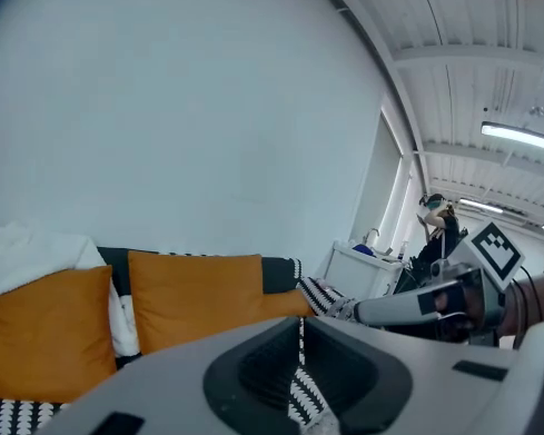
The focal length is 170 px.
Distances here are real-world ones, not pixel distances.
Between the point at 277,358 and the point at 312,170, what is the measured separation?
3.513 ft

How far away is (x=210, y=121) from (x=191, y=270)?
1.948ft

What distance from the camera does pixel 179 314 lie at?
461mm

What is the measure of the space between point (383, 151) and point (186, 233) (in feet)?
8.085

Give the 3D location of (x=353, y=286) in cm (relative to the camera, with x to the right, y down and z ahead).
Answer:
(62.8, 53.6, 114.3)

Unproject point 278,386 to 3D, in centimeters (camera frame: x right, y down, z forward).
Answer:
(0.0, 8.9, 6.4)

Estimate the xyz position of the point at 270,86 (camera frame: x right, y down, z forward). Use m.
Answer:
(-0.024, -0.676, 0.767)

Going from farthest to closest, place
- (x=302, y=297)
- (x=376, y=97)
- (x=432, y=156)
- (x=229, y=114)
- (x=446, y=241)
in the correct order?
(x=432, y=156) > (x=376, y=97) > (x=446, y=241) > (x=302, y=297) > (x=229, y=114)

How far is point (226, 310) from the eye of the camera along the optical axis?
0.548 meters

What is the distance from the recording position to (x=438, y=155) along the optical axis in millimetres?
2050

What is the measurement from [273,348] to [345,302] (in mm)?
870

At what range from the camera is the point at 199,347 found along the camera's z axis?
6.2 centimetres

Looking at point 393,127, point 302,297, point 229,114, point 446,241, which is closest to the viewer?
point 229,114

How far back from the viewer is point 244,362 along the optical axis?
2.04 inches

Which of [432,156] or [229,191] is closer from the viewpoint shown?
[229,191]

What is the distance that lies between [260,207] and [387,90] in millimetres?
2075

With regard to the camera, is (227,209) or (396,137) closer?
(227,209)

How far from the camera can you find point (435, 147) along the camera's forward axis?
6.750 feet

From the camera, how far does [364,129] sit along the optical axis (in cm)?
130.7

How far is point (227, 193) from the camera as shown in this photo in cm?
76.6

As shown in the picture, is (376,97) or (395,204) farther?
(395,204)

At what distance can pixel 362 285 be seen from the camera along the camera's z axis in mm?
1092

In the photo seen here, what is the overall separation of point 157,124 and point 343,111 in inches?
46.61
